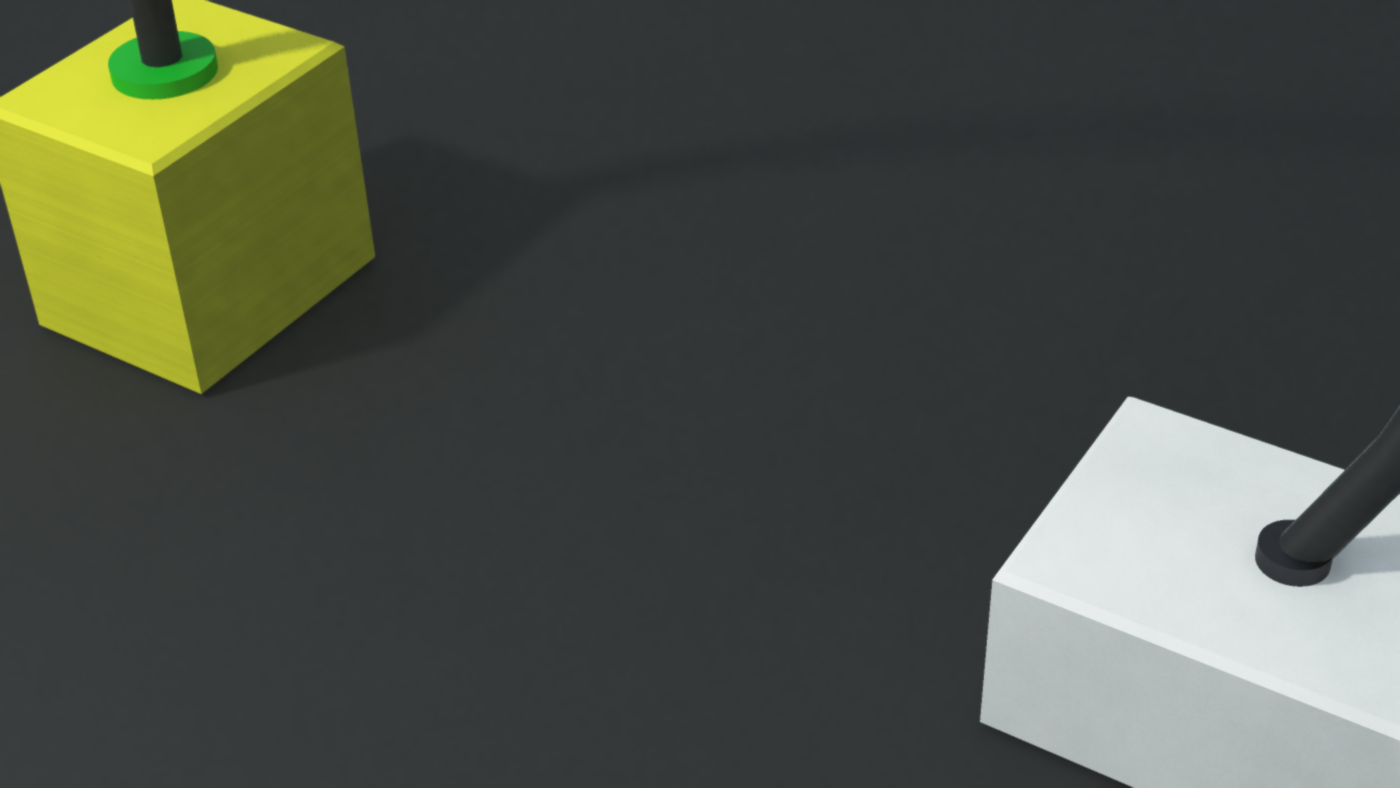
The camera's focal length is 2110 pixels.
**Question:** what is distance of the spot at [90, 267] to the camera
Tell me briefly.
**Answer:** Approximately 602 mm.

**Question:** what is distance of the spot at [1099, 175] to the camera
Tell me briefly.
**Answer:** Approximately 688 mm.

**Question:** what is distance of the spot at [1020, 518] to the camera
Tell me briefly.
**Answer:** Approximately 561 mm.

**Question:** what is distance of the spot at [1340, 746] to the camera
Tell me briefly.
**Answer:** Approximately 444 mm.

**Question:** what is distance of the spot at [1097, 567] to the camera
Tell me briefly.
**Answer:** Approximately 473 mm.

